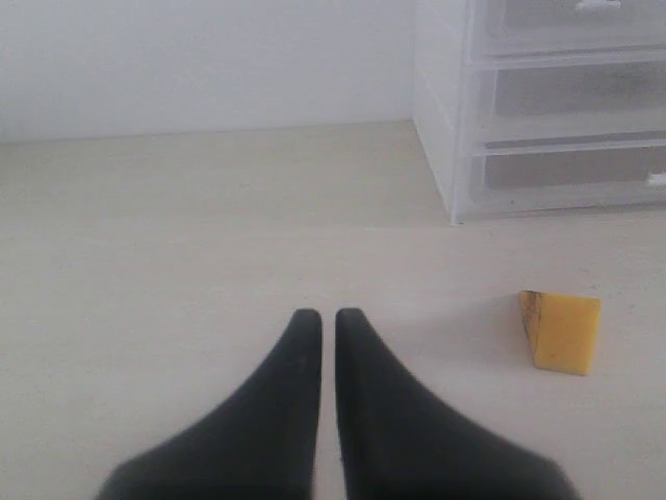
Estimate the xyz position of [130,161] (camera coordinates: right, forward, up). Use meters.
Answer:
(-0.243, 0.625, 0.079)

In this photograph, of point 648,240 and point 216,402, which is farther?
point 648,240

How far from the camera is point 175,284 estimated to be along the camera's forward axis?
42.7 centimetres

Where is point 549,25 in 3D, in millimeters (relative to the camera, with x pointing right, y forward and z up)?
(161, 380, 148)

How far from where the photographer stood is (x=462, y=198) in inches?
18.18

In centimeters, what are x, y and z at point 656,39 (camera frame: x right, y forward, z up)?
(24.0, 38.2, 13.9)

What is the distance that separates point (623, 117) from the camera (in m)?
0.422

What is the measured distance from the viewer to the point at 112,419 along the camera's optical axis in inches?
12.67

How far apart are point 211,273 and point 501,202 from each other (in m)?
0.265

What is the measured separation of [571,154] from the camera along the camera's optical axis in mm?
442

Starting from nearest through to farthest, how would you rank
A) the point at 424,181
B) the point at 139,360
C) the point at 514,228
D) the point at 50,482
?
the point at 50,482, the point at 139,360, the point at 514,228, the point at 424,181

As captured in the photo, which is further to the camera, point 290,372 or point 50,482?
point 50,482

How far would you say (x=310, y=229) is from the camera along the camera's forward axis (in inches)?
18.92

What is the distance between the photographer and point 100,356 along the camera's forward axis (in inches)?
14.42

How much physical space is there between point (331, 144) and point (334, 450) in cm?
40.7

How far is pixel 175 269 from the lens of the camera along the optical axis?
444mm

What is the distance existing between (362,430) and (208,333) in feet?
1.066

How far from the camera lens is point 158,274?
439 millimetres

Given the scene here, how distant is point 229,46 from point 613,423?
0.539 meters

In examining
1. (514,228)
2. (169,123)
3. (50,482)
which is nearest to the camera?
(50,482)

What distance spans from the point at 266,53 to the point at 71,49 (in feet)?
0.761

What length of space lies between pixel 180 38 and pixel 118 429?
0.457 meters

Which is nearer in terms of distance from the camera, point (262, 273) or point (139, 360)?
point (139, 360)
